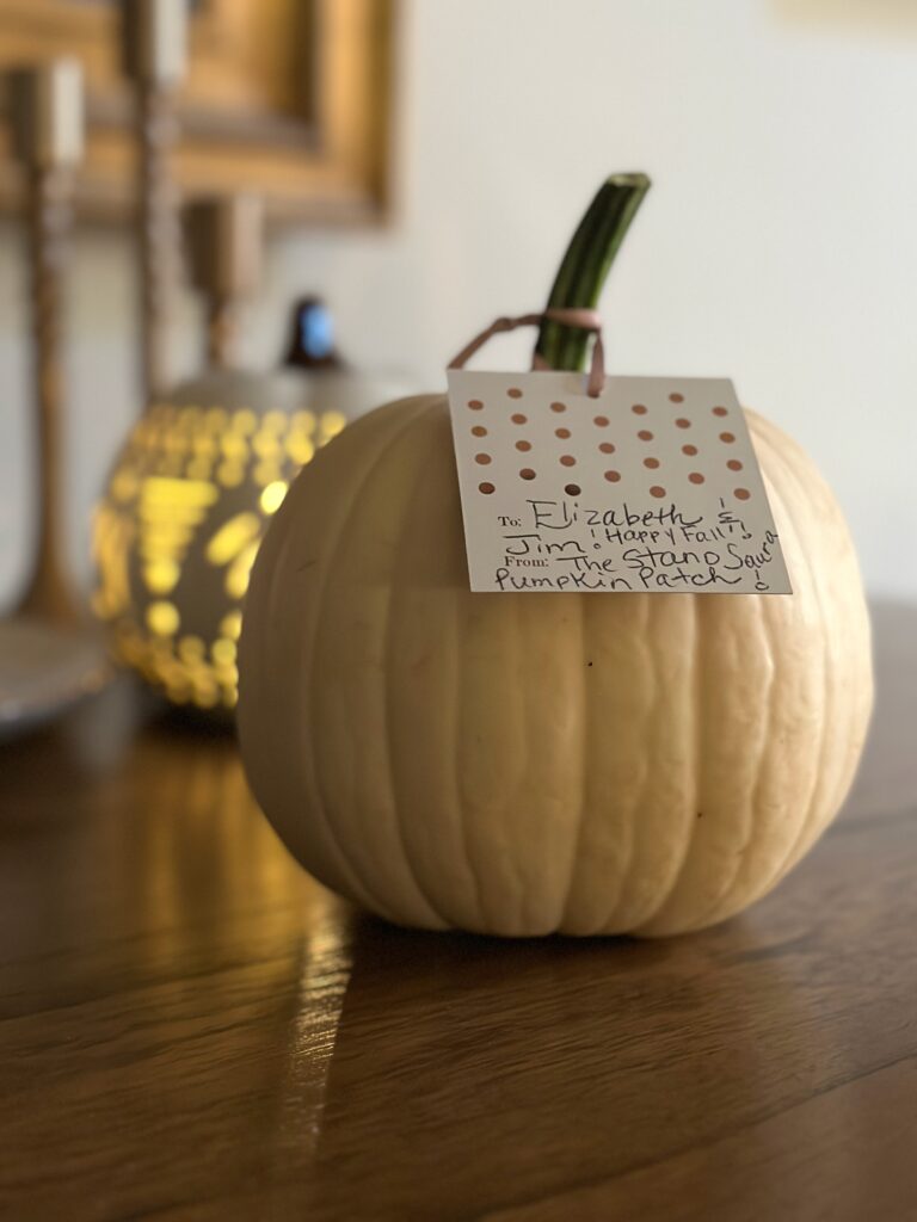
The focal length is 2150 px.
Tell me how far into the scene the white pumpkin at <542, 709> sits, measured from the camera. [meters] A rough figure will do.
0.51
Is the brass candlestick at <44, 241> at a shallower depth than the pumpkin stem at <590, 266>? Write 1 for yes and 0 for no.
0
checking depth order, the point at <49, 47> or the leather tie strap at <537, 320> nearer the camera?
leather tie strap at <537, 320>
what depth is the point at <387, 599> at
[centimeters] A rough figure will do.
51
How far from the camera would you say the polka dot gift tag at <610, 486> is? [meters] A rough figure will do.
0.52
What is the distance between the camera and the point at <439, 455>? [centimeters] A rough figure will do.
53
